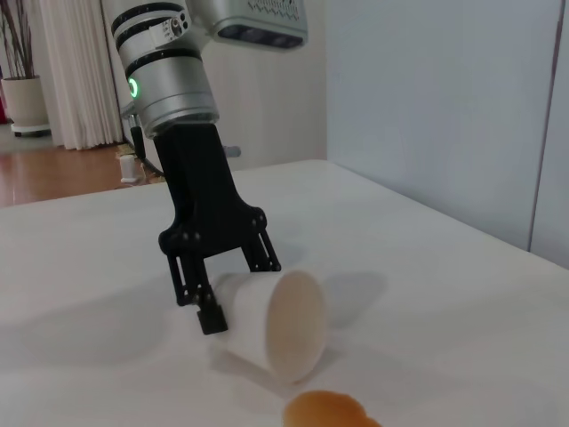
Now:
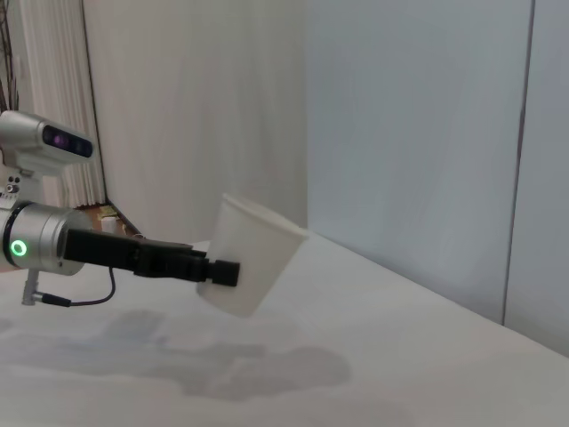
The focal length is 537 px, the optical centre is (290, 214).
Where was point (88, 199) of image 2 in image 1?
[105, 138]
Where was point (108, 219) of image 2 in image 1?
[126, 157]
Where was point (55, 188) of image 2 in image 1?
[72, 123]
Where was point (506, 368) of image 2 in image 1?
[533, 294]
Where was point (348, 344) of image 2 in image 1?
[371, 272]
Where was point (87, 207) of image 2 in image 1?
[105, 146]
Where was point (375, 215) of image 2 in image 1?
[398, 144]
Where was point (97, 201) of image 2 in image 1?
[114, 139]
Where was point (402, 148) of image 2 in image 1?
[428, 71]
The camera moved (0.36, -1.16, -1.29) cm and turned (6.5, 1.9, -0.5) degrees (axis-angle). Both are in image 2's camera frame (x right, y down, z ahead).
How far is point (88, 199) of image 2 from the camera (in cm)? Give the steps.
Same point in image 1: (105, 138)
Lens distortion: small
Corrected for the turn = (105, 138) rotated by (-6.5, -1.9, 0.5) degrees = (87, 197)
Shift in y = 197 - 199 = -2 px, too small to triangulate
Estimated depth ≈ 331.6 cm
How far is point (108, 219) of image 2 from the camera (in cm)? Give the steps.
Same point in image 1: (126, 157)
Lens distortion: small
Corrected for the turn = (126, 157) rotated by (-6.5, -1.9, 0.5) degrees = (108, 216)
Shift in y = 216 - 219 = -3 px, too small to triangulate
Estimated depth ≈ 261.3 cm
